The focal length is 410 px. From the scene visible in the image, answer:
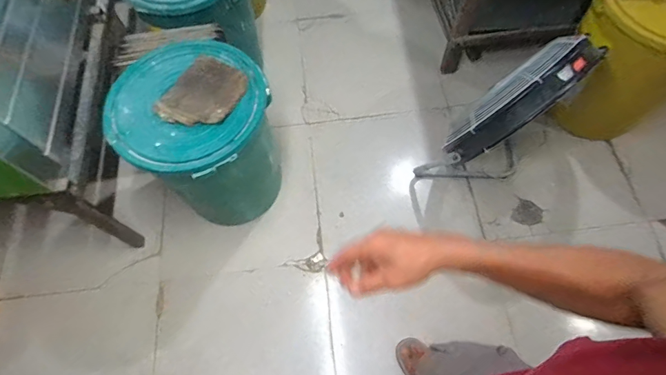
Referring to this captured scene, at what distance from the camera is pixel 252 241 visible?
148.2 cm

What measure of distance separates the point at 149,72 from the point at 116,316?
843 mm

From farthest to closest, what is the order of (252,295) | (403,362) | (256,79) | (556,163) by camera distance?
(556,163) → (252,295) → (403,362) → (256,79)

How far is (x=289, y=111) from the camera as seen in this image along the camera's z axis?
1.748 metres

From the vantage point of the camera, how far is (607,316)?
42.2 cm

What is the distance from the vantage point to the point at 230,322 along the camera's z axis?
138.5cm

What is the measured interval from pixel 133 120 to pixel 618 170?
1.702 m

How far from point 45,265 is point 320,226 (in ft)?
3.359

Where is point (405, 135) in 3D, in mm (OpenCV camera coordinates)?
(307, -220, 1717)

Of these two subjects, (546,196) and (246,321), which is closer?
(246,321)

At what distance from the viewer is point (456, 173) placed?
5.058 feet

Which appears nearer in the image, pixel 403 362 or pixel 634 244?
pixel 403 362

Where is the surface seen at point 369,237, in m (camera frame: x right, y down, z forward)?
(0.046, 0.062, 0.503)

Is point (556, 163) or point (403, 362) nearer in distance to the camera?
point (403, 362)

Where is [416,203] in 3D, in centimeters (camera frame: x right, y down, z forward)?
(31.3, 6.1, 153.0)

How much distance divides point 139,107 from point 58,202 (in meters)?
0.353

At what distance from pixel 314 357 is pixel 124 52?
1.189 metres

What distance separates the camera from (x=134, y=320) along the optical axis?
1388 millimetres

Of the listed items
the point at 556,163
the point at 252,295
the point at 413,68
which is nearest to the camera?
the point at 252,295

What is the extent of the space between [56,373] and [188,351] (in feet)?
1.435

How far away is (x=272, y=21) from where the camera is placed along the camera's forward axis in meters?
2.013

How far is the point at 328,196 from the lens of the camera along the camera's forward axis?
5.098 feet

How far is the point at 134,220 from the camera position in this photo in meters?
1.528
